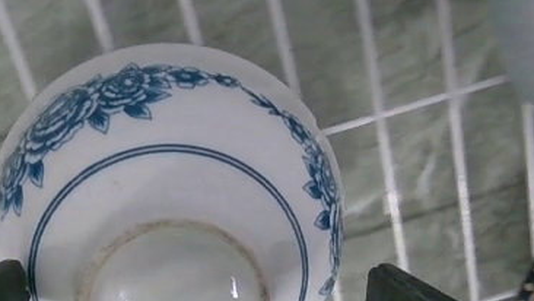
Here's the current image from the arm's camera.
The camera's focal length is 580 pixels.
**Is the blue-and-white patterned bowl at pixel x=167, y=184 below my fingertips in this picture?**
No.

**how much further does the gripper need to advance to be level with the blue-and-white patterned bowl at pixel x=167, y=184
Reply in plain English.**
Depth-wise, along the approach, the blue-and-white patterned bowl at pixel x=167, y=184 lies in front of the fingers by 0.4 in.

